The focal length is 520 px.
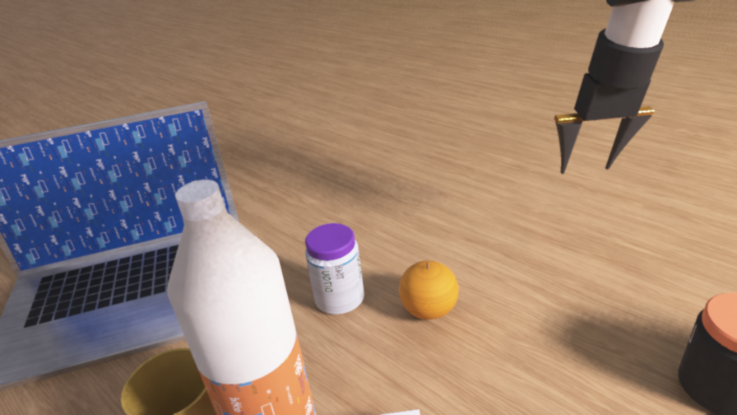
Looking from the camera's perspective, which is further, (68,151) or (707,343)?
(68,151)

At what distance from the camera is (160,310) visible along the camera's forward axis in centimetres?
70.7

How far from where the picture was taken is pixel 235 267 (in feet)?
1.233

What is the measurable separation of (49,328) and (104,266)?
0.129 m

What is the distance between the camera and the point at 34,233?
30.76 inches

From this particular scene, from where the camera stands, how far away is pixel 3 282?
0.814 m

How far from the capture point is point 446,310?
63.6cm

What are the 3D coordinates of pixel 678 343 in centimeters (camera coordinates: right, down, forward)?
(35.8, 15.7, 59.7)

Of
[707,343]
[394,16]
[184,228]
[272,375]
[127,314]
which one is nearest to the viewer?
[184,228]

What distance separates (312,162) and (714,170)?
2.391 feet

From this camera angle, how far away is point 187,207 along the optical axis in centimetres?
35.7

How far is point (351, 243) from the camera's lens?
641mm

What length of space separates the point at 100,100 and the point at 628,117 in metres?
1.410

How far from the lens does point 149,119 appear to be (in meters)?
0.758

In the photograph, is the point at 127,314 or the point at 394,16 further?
the point at 394,16

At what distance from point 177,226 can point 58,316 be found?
210 millimetres

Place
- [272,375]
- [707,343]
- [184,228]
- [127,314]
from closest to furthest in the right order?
1. [184,228]
2. [272,375]
3. [707,343]
4. [127,314]

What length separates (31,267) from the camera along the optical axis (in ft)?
2.629

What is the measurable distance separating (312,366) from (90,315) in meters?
0.332

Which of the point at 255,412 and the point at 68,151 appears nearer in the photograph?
the point at 255,412

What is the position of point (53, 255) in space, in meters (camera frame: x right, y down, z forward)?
(-0.491, 0.075, 0.803)

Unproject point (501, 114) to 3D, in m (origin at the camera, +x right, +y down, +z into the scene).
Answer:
(0.299, -0.208, 1.161)

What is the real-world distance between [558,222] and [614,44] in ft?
1.142
